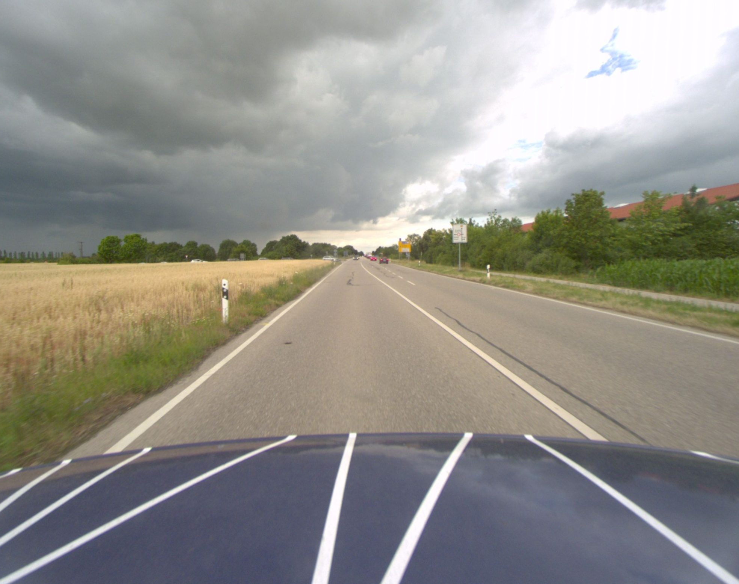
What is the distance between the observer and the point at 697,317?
8.51 metres

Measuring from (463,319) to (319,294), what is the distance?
810 cm

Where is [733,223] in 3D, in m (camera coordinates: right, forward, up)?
(29.40, 28.81, 5.69)

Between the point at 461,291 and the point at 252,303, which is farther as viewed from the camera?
the point at 461,291

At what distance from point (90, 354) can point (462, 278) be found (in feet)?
71.7

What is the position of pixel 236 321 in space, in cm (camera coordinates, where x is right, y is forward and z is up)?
(-330, 835, -70)

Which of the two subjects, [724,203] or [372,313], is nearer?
[372,313]

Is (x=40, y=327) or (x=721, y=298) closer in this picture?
(x=40, y=327)

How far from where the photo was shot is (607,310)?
989 centimetres

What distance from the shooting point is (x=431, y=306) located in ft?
35.6

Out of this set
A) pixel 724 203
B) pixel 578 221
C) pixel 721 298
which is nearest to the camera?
pixel 721 298

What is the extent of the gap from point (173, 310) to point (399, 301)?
23.2 ft

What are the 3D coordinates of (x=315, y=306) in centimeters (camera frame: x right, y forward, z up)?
(-188, 1173, -47)

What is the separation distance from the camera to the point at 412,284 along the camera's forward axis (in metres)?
19.2

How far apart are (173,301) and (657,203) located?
3428cm

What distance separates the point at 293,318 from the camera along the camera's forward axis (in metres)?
9.36

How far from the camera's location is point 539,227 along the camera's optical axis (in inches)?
1238

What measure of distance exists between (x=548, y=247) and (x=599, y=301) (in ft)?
73.1

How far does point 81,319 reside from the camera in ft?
20.8

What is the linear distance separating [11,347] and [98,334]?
64.4 inches

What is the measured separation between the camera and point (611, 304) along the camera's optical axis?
410 inches

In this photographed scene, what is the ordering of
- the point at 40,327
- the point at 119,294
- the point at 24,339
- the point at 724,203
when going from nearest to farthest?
the point at 24,339
the point at 40,327
the point at 119,294
the point at 724,203

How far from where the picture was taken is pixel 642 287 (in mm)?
18262
